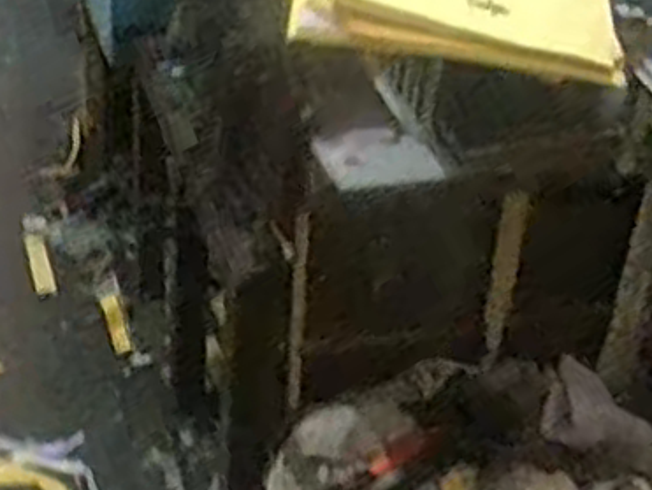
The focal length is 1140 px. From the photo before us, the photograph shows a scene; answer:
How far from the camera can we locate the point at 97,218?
2627mm

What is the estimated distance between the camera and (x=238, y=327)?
63.26 inches

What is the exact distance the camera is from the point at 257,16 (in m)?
1.25

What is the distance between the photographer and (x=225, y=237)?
1579mm

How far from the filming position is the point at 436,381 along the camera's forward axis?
1834 mm

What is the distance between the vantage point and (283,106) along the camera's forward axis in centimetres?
127.2

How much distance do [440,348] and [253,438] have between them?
0.35 m

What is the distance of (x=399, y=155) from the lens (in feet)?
3.99

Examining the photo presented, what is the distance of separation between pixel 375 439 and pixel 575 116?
557 mm

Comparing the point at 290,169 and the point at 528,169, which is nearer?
the point at 290,169

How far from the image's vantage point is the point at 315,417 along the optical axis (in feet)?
5.51

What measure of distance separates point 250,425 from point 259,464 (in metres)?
0.06

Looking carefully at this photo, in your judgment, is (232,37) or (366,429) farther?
(366,429)

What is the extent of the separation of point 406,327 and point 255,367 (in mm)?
281

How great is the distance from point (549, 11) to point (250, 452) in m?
0.85

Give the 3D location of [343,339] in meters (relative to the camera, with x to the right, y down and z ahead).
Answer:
(0.026, 0.143, 1.729)

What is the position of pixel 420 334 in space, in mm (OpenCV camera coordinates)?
(149, 141, 1807)

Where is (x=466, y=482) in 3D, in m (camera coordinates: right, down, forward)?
(0.203, 0.344, 1.673)

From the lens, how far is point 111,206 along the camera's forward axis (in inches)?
103.08

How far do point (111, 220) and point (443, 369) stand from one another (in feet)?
3.44

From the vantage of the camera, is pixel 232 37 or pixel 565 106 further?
pixel 565 106
